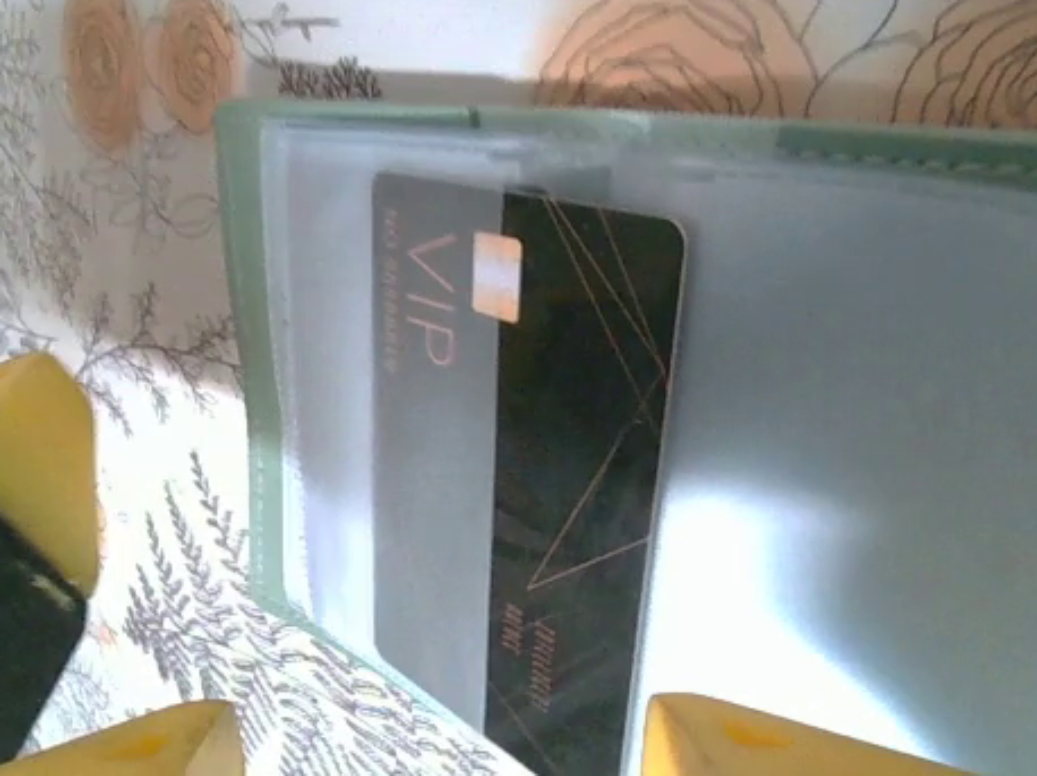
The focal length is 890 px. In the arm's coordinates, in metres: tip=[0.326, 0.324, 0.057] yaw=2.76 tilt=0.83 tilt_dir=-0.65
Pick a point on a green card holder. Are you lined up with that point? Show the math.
Green card holder: pixel (970, 426)
Going straight down, the gripper lands at: (621, 629)
Error right in the picture ~ 0.036 m
Error up in the picture ~ 0.034 m
Picture right, in the arm's axes = (cos(yaw), sin(yaw)) = (cos(2.76), sin(2.76)) = (-0.928, 0.372)
Picture up, in the arm's axes = (-sin(yaw), cos(yaw)) = (-0.372, -0.928)
Move = error right * picture right + error up * picture up = 0.036 * (-0.928, 0.372) + 0.034 * (-0.372, -0.928) = (-0.046, -0.018) m
Target = tip + move = (0.326, 0.324) + (-0.046, -0.018) = (0.280, 0.306) m
Distance to move = sqrt((-0.046)**2 + (-0.018)**2) = 0.049 m
Lined up (within 0.02 m)? 0.049 >= 0.02, so no
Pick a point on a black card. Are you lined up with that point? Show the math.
Black card: pixel (573, 467)
Going straight down, the gripper lands at: (621, 629)
Error right in the picture ~ -0.007 m
Error up in the picture ~ 0.021 m
Picture right, in the arm's axes = (cos(yaw), sin(yaw)) = (cos(2.76), sin(2.76)) = (-0.928, 0.372)
Picture up, in the arm's axes = (-sin(yaw), cos(yaw)) = (-0.372, -0.928)
Move = error right * picture right + error up * picture up = -0.007 * (-0.928, 0.372) + 0.021 * (-0.372, -0.928) = (-0.001, -0.022) m
Target = tip + move = (0.326, 0.324) + (-0.001, -0.022) = (0.325, 0.302) m
Distance to move = sqrt((-0.001)**2 + (-0.022)**2) = 0.022 m
Lined up (within 0.02 m)? 0.022 >= 0.02, so no
